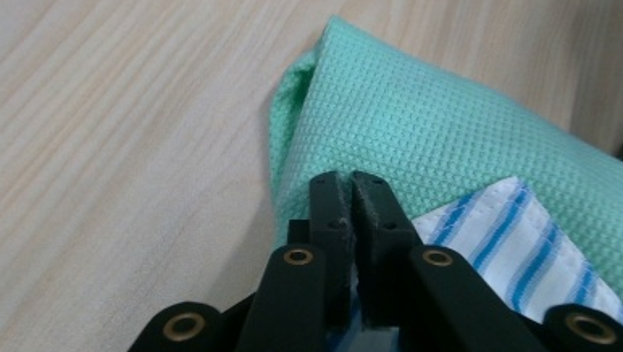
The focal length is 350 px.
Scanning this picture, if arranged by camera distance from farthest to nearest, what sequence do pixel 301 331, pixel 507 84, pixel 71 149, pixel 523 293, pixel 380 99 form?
1. pixel 507 84
2. pixel 71 149
3. pixel 380 99
4. pixel 523 293
5. pixel 301 331

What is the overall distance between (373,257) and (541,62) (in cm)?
13.8

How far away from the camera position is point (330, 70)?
0.098 metres

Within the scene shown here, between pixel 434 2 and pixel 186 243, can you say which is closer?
pixel 186 243

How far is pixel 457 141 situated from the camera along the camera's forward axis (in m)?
0.104

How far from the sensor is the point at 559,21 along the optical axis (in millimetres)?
163

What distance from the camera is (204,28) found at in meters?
0.144

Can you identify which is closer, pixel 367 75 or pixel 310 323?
pixel 310 323

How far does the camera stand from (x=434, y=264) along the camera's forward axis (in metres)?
0.066

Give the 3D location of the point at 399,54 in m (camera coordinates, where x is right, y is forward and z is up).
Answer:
(0.026, 0.104, 0.036)

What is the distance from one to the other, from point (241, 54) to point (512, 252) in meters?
0.118

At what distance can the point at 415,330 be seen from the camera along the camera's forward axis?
0.066 m

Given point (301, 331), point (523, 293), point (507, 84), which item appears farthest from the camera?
point (507, 84)

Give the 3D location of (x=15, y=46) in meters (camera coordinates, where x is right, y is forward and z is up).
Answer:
(-0.114, 0.134, 0.050)

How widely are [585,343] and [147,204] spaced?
11.8cm

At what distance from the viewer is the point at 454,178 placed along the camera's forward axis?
0.088 metres

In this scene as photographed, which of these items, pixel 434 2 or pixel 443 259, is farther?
pixel 434 2

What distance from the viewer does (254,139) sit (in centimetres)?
12.9

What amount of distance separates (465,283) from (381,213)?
0.073ft

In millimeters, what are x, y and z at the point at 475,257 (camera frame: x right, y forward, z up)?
(38, 81, -19)

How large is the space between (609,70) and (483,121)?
100mm

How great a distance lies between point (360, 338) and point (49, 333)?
93mm

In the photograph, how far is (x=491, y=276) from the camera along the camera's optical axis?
0.261 feet
